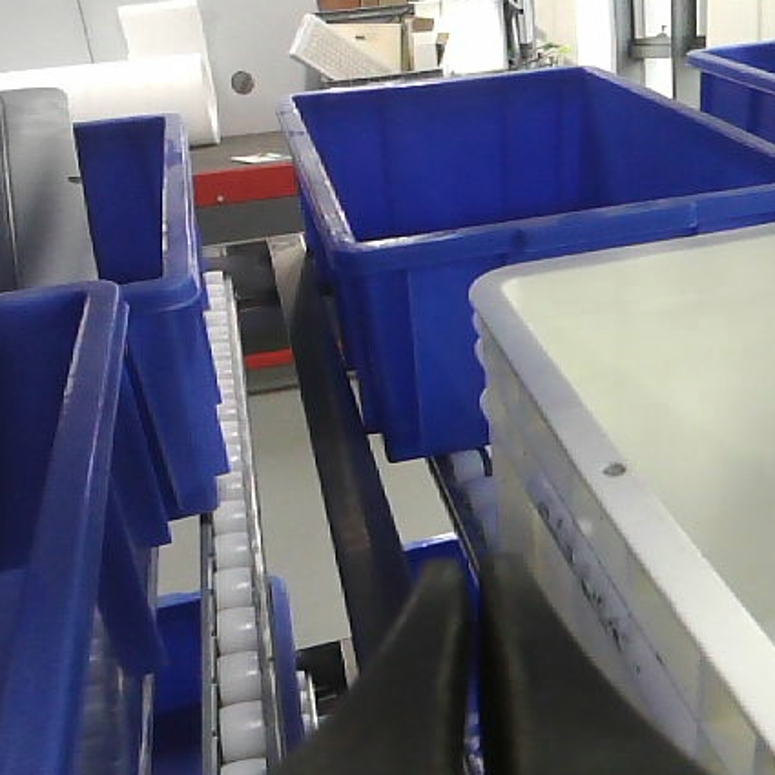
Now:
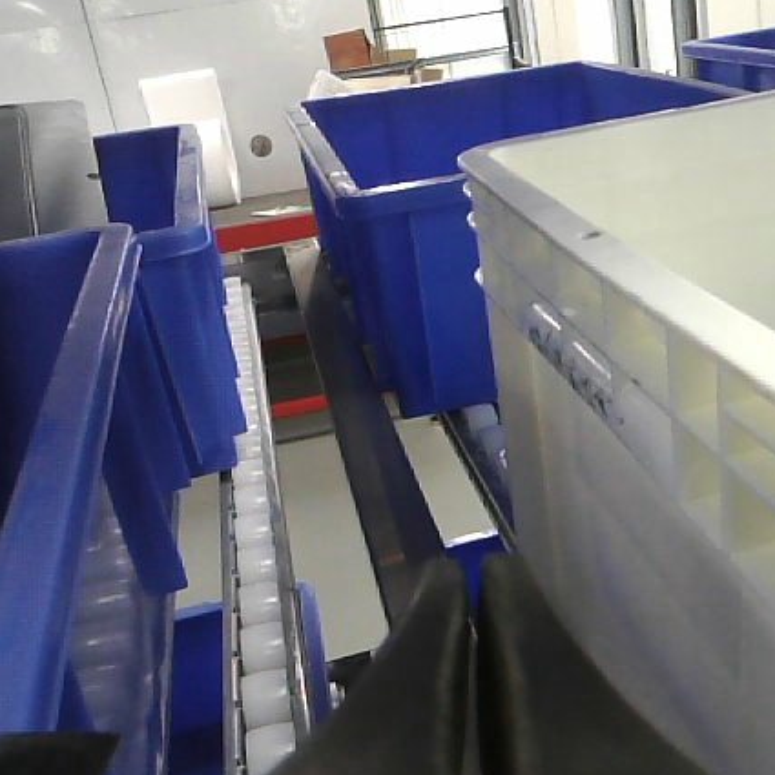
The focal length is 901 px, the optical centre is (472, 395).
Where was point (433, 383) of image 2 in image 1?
[420, 428]
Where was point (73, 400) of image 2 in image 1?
[65, 551]
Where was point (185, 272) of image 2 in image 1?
[172, 323]
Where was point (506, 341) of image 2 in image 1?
[507, 481]
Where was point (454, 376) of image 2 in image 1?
[442, 425]
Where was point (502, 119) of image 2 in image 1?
[499, 123]
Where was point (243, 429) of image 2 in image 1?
[224, 465]
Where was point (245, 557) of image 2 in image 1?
[223, 611]
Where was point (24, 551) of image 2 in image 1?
out of view
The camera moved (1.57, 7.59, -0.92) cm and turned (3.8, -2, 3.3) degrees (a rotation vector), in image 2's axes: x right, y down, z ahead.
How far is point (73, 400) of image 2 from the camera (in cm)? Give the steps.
In image 1: (65, 551)
Lens distortion: small
With the camera's turn undone = (65, 551) rotated by (-3.8, 2, -3.3) degrees = (108, 633)
Disparity in y = 633 - 400 = 233 px
Pixels from centre = 633 - 395 = 238 px
Depth = (focal length * move down - pixels from centre * move ahead) / disparity = (901 * 7.59 - 238 * (-0.92)) / 233 = (6838.59 - (-218.96)) / 233 = 7057.55 / 233 = 30.3 cm
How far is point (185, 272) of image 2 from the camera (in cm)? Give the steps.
In image 1: (172, 323)
Lens distortion: small
With the camera's turn undone = (172, 323) rotated by (-3.8, 2, -3.3) degrees = (205, 400)
Disparity in y = 400 - 272 = 128 px
Pixels from centre = 400 - 395 = 5 px
Depth = (focal length * move down - pixels from centre * move ahead) / disparity = (901 * 7.59 - 5 * (-0.92)) / 128 = (6838.59 - (-4.6)) / 128 = 6843.19 / 128 = 53.5 cm
